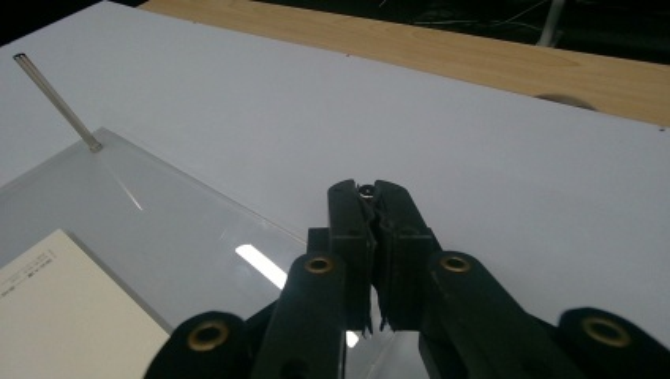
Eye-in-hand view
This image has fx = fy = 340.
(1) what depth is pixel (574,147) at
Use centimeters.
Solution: Approximately 18.1 cm.
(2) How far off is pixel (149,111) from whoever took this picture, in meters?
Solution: About 0.262 m.
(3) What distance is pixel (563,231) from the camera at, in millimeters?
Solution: Around 151 mm.
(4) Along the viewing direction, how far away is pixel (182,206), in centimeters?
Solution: 19.1 cm or so.
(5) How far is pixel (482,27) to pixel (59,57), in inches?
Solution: Looks like 62.9 in.
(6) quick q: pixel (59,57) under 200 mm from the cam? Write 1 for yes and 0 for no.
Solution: 0
